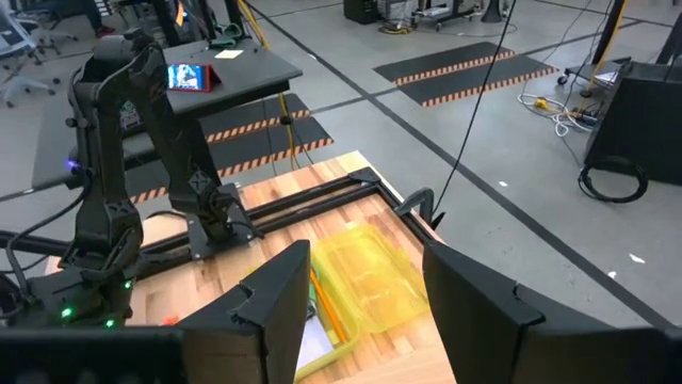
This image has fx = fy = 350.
The actual distance between point (103, 254) and point (596, 210) is close to 227.9 centimeters.
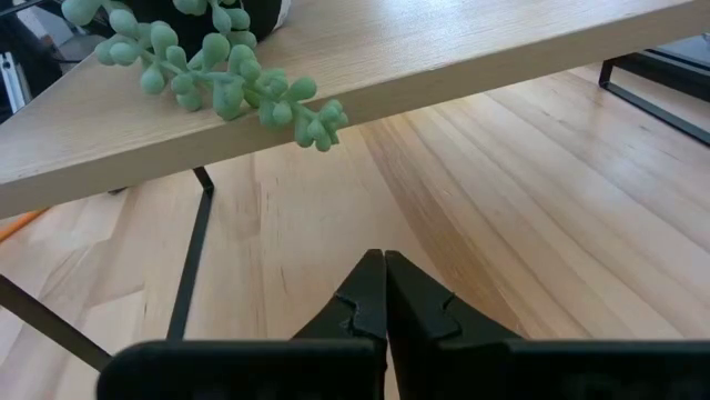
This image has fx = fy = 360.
The actual distance between point (569, 148) and point (358, 180) is close to 17.7 centimeters.
